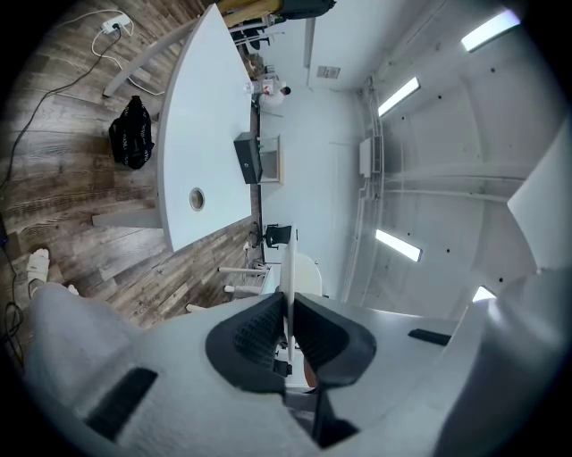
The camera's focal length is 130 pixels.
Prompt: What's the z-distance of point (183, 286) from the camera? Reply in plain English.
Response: The camera is separated from point (183, 286) by 42.0in.

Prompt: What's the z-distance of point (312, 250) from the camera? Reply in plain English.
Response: The camera is separated from point (312, 250) by 151.1in.

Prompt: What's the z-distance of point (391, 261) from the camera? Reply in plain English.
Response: The camera is separated from point (391, 261) by 120.8in.

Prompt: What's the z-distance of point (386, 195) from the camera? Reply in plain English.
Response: The camera is separated from point (386, 195) by 120.7in.

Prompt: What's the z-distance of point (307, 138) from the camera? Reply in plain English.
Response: The camera is separated from point (307, 138) by 126.0in.

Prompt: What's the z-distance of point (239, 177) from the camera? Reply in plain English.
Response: The camera is separated from point (239, 177) by 24.2in.

